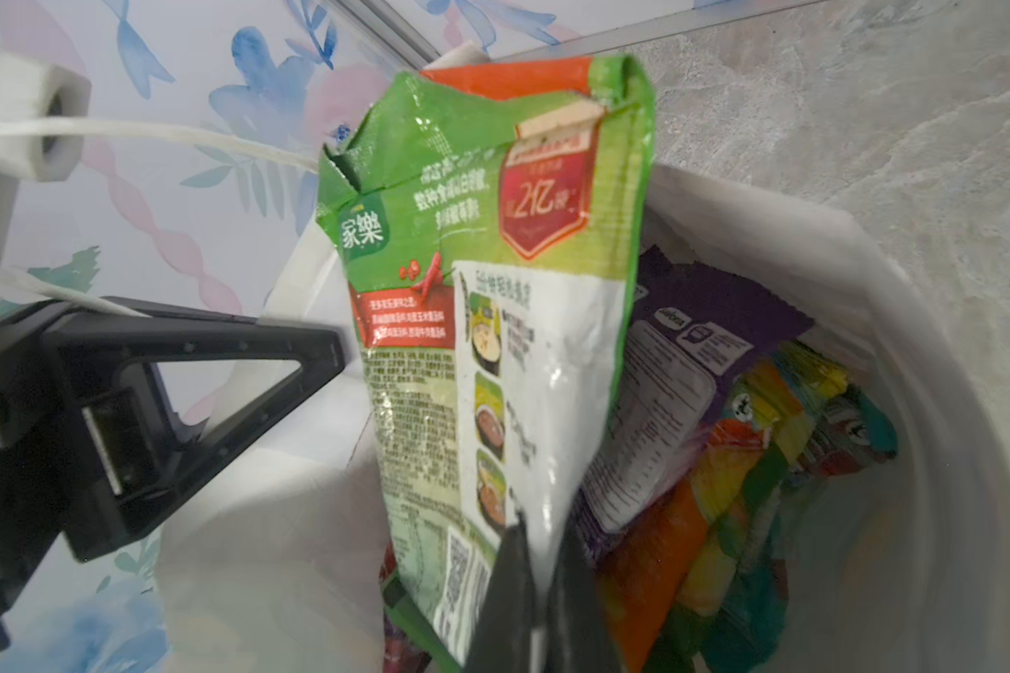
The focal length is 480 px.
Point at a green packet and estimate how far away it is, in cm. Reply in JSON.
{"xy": [477, 199], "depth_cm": 9.8}
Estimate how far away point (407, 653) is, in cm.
16.6
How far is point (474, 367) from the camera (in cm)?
10.2
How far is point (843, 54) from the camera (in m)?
0.354
